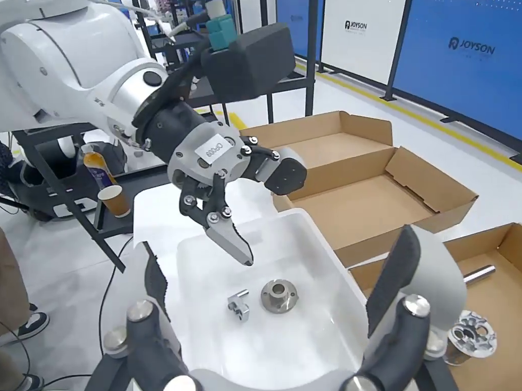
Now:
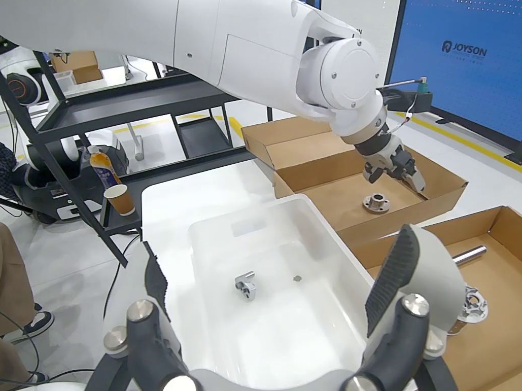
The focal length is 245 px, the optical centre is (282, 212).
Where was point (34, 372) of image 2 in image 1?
[28, 375]
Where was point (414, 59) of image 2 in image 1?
[419, 55]
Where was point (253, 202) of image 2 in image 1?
[251, 213]
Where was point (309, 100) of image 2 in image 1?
moved
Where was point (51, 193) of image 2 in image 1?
[47, 191]
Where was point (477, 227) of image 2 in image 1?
[486, 244]
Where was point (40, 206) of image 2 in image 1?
[36, 204]
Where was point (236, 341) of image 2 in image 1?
[228, 368]
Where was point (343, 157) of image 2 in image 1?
[345, 164]
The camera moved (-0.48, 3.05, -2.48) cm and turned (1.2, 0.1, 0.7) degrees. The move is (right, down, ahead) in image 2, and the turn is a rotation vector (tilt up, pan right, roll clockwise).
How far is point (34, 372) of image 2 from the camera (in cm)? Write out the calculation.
In image 1: (28, 375)
Lens distortion: too large to triangulate
Depth by eye ~ 76.8 cm
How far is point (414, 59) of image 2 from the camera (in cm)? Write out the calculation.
In image 1: (419, 55)
Lens distortion: too large to triangulate
Depth by eye ~ 195.7 cm
